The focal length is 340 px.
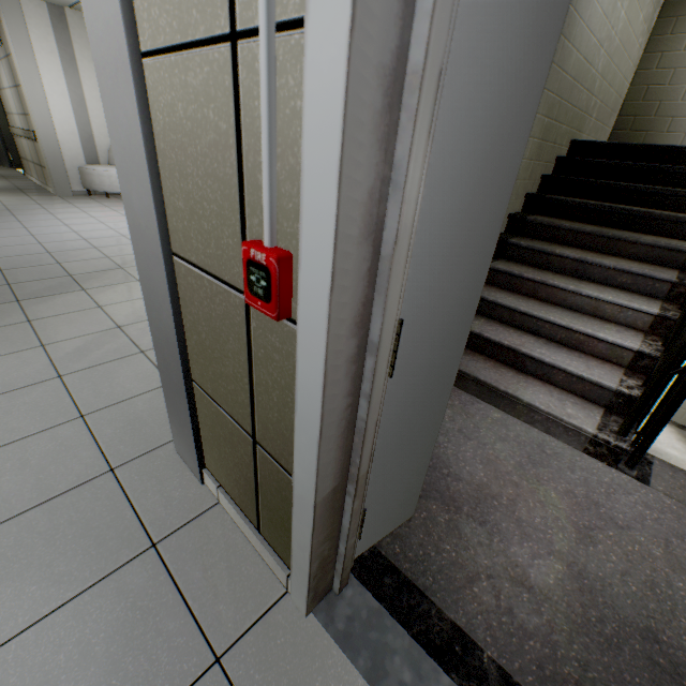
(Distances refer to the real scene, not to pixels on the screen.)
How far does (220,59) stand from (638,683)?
2.13 m

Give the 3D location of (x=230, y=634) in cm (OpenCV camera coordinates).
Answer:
(-38, 98, 116)

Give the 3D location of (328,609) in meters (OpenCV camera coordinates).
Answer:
(-0.05, 0.97, 1.24)

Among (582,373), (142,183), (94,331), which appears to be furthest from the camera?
(94,331)

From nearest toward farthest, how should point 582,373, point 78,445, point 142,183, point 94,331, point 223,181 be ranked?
1. point 223,181
2. point 142,183
3. point 78,445
4. point 582,373
5. point 94,331

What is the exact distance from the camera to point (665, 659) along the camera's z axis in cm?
120

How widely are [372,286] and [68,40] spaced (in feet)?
32.6

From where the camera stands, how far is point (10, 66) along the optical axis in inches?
274

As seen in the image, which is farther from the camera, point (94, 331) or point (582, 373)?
point (94, 331)

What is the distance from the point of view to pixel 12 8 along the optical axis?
238 inches

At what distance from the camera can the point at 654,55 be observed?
432cm

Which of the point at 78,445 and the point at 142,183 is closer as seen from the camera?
the point at 142,183

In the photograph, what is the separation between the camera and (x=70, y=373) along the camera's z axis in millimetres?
2270

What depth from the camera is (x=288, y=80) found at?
0.56m

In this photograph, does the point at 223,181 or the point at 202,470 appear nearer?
the point at 223,181

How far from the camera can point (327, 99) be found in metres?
0.49

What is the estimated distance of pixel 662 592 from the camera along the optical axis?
4.58ft

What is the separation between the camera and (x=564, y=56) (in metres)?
2.78

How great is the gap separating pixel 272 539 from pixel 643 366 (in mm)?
2457

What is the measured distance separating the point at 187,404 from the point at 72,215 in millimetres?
6653

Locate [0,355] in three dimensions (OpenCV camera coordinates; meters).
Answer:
(-2.37, 0.09, 2.37)

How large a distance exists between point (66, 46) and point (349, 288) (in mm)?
9936

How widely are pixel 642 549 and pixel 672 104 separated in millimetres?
5595
